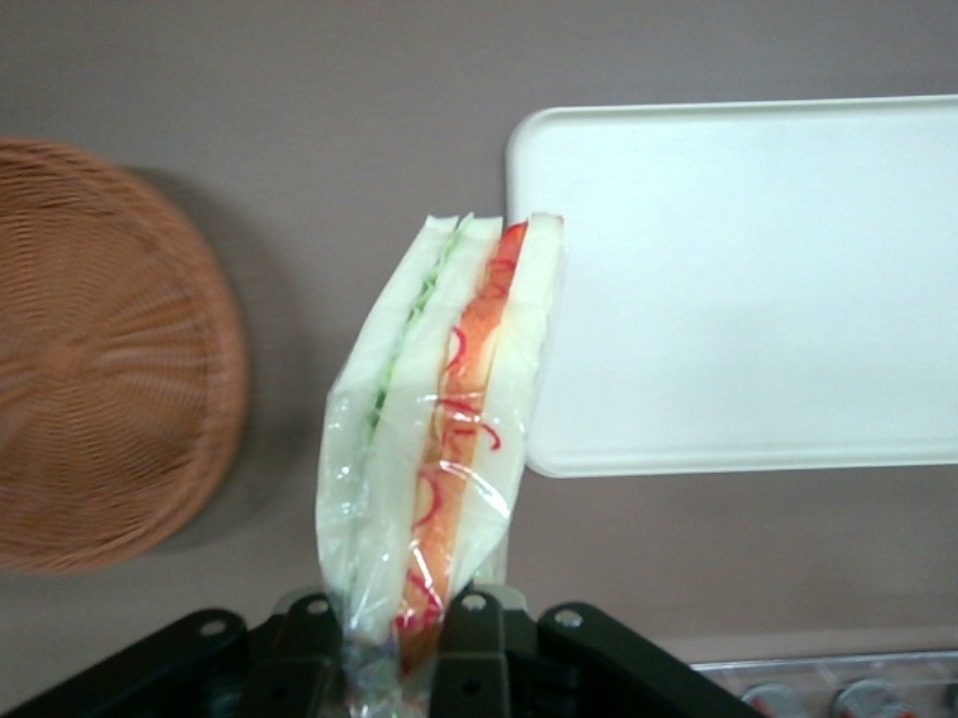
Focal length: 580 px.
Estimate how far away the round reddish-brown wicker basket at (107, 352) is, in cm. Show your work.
Actual span ≈ 25.9 cm
Opposite edges: (124, 171), (124, 558)
Span in the image = 558 - 171 = 387 px
Distance = focal length · actual span / span in the image = 580 · 25.9 / 387 = 38.8 cm
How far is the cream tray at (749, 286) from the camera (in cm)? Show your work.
Actual span ≈ 26.9 cm
Opposite edges: (730, 104), (742, 470)
Span in the image = √((742 - 730)² + (470 - 104)²) = 366 px
Distance = focal length · actual span / span in the image = 580 · 26.9 / 366 = 42.6 cm
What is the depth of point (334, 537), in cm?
12.4
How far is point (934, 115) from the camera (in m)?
0.408
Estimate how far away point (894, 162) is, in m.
0.412
